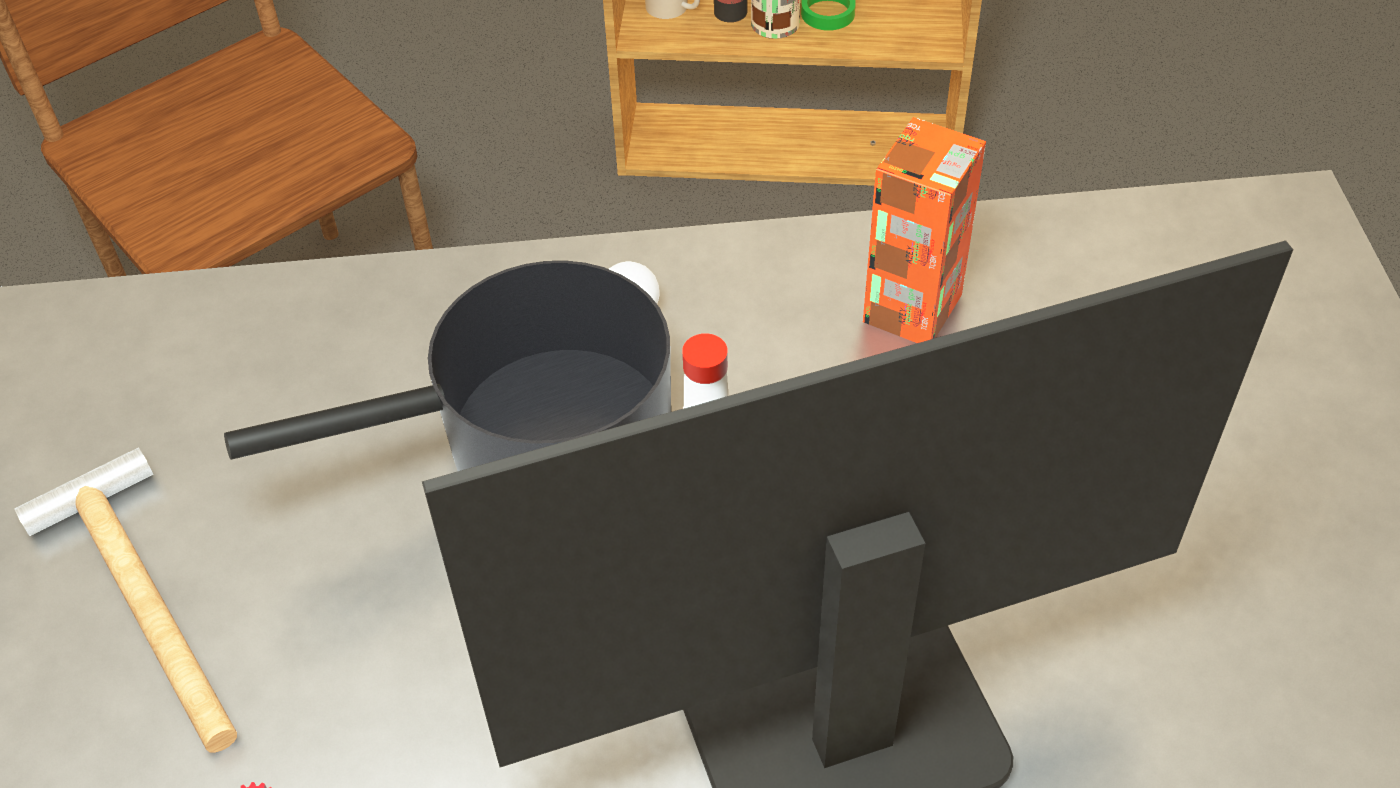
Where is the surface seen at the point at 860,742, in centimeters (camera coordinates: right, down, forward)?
(11.8, 25.5, 113.7)

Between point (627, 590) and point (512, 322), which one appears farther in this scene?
point (512, 322)

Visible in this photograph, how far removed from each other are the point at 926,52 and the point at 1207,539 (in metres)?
1.587

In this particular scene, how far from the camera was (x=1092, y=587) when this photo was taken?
1256mm

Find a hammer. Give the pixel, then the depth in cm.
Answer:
(135, 584), 124.8 cm

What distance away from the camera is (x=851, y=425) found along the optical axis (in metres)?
0.879

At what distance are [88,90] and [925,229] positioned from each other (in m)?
2.369

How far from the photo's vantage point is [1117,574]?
49.73 inches

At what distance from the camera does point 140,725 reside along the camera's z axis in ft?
3.925

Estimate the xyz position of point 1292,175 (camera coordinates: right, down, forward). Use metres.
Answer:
(0.594, -0.219, 1.556)

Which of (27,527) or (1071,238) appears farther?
(1071,238)

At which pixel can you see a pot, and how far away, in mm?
(518,368), 1412 mm

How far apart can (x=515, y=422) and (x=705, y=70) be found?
74.91 inches

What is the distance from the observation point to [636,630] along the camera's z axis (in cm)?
96.8

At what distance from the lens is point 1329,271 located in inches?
57.94

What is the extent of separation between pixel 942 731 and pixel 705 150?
1944 mm

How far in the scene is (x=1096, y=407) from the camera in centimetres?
95.2

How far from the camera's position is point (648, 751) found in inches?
46.18
